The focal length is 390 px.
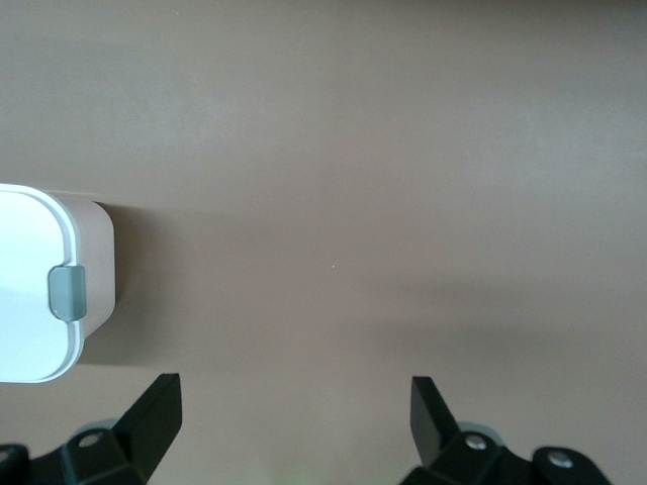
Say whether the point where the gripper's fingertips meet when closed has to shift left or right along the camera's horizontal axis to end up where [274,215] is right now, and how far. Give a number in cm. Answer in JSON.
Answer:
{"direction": "left", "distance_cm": 6.6}

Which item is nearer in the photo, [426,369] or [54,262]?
[54,262]

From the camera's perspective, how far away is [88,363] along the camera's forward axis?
61.8 cm

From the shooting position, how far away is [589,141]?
576 mm

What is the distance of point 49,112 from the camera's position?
0.557 metres

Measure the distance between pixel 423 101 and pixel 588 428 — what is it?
60.1 cm

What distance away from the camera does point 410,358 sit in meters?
0.624

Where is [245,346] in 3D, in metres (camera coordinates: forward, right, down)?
(0.617, -0.128, 0.161)

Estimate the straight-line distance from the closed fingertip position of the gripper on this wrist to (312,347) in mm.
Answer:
466

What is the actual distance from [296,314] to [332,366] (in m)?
0.102

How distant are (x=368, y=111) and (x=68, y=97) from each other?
43.1 cm

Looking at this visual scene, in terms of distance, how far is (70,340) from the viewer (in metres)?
0.455

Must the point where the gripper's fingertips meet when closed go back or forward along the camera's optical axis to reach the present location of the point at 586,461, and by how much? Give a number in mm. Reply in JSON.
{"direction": "back", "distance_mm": 69}

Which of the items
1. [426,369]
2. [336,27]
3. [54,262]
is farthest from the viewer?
[426,369]

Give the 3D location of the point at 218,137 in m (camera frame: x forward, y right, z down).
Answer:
(0.567, -0.156, -0.154)

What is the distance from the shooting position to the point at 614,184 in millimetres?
586

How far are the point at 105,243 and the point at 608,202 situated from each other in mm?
743

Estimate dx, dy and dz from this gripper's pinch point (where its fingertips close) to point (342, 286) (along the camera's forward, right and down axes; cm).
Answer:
(44.0, 3.6, 0.6)

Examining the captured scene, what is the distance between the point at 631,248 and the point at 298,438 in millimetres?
609

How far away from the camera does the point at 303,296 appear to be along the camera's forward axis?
0.605m

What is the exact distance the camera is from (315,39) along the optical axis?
548mm

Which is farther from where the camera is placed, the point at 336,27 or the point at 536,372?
the point at 536,372

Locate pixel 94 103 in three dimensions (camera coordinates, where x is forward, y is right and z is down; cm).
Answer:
(55.6, -33.2, -20.2)

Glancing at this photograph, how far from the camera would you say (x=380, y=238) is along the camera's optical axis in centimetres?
59.3

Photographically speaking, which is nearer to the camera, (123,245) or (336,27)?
(336,27)

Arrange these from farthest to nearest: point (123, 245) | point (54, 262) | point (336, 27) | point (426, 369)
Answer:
point (426, 369)
point (123, 245)
point (336, 27)
point (54, 262)

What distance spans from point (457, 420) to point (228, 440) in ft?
1.242
